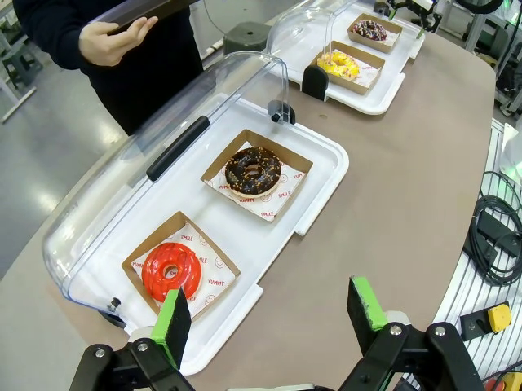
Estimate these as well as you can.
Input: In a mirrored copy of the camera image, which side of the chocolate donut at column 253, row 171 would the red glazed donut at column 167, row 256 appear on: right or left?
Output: right
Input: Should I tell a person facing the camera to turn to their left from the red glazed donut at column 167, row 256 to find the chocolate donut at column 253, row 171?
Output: yes
